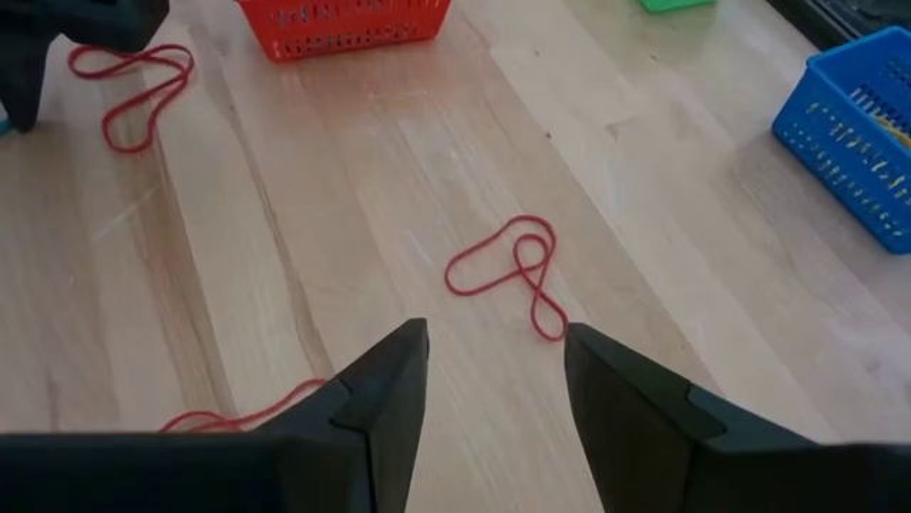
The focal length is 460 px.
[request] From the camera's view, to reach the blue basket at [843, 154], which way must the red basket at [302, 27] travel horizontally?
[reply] right
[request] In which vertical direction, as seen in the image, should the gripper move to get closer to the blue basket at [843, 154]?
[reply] up
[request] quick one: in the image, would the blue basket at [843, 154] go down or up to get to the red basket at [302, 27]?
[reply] up
